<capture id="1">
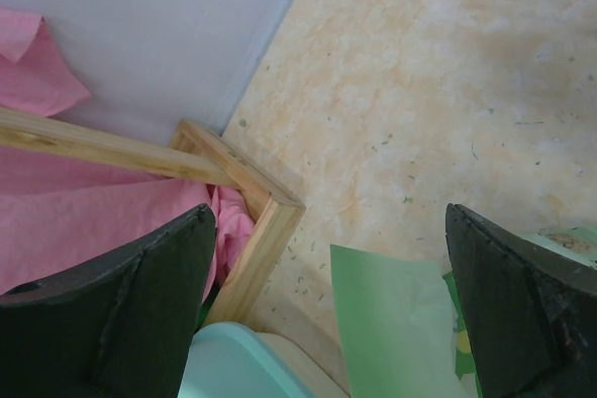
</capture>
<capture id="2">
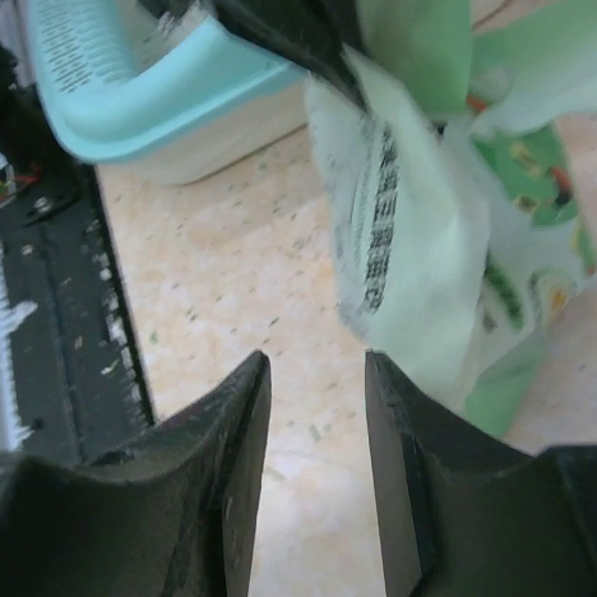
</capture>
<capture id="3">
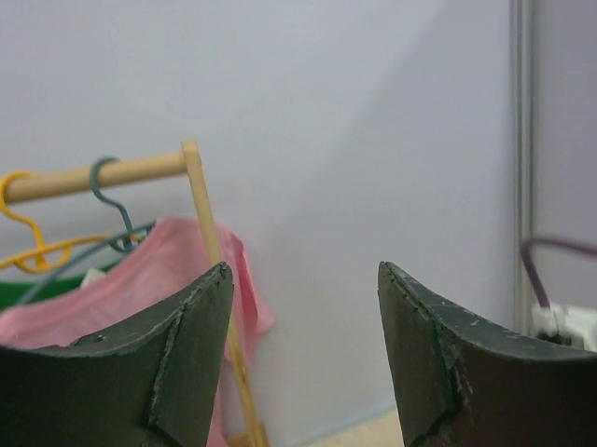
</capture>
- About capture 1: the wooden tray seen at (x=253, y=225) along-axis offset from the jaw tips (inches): 7
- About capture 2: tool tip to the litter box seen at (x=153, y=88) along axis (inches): 11
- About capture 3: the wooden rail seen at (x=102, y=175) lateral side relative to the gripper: left
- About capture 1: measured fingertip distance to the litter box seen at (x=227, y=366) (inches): 11
